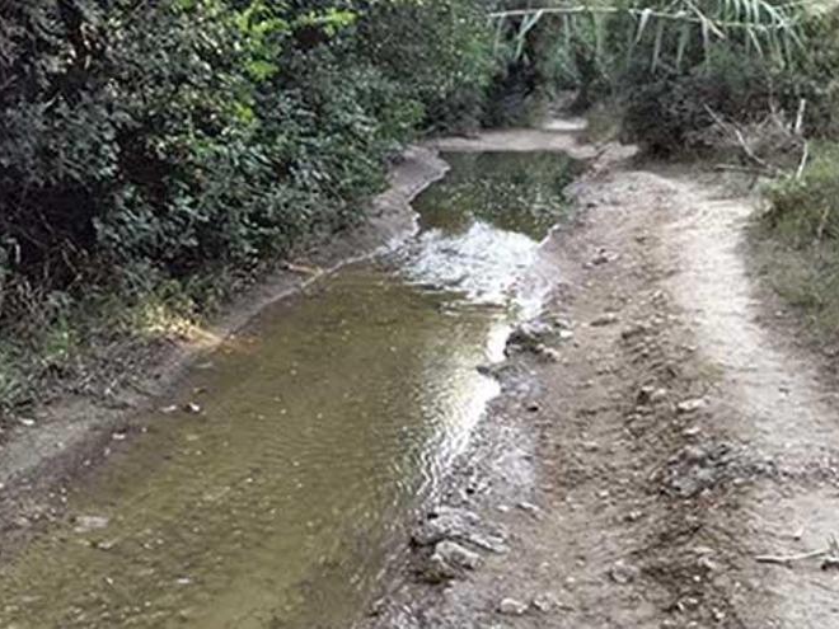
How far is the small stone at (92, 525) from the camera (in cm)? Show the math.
Edges: (75, 525), (108, 522)
Actual size ≈ 19.2 cm
Size in pixels = √((108 - 75)² + (525 - 522)²) = 33 px
Focal length ≈ 1060 px
Distance = focal length × actual size / size in pixels = 1060 × 19.2 / 33 = 616.7 cm
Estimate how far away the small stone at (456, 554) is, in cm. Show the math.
Edges: (435, 545), (477, 565)
Actual size ≈ 24.1 cm
Size in pixels = √((477 - 435)² + (565 - 545)²) = 47 px
Distance = focal length × actual size / size in pixels = 1060 × 24.1 / 47 = 543.5 cm
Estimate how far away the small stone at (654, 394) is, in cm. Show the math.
Edges: (635, 396), (669, 391)
Actual size ≈ 24.2 cm
Size in pixels = √((669 - 635)² + (396 - 391)²) = 34 px
Distance = focal length × actual size / size in pixels = 1060 × 24.2 / 34 = 754.5 cm
